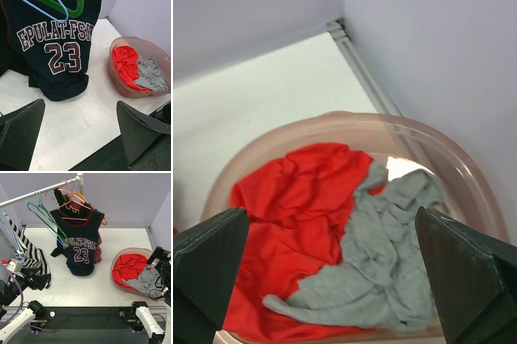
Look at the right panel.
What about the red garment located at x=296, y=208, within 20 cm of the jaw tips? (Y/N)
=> N
